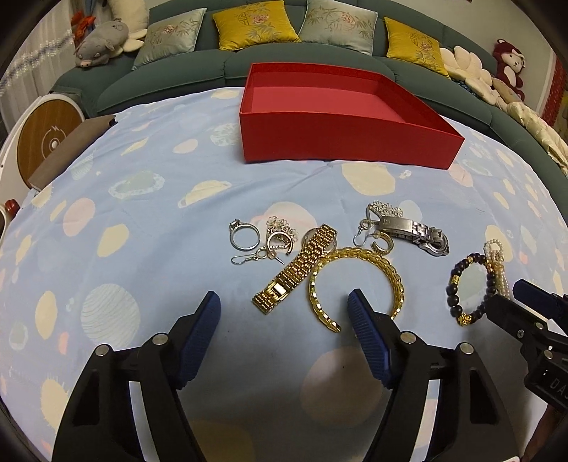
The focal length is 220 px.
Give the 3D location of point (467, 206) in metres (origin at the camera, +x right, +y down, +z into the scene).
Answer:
(0.196, -0.035, 0.174)

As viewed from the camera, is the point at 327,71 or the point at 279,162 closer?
the point at 279,162

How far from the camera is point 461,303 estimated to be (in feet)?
0.387

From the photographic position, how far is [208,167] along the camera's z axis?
0.189 m

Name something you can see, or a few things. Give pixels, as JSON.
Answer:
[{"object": "gold bangle", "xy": [355, 284]}]

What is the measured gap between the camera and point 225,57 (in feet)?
2.202

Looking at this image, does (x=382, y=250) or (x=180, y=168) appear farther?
(x=180, y=168)

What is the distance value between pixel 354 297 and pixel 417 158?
0.585ft

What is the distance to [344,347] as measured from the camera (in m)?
0.108

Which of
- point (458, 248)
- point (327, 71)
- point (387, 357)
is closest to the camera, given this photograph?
point (387, 357)

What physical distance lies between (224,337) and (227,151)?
0.172m

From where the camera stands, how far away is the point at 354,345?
108 mm

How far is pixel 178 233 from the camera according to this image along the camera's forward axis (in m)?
0.147

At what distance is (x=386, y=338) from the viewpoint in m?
0.073

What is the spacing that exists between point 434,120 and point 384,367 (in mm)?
293

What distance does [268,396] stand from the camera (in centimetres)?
9.2

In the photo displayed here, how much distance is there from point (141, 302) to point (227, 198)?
0.100m

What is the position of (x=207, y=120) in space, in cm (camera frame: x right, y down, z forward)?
(-10.2, -15.5, 24.6)
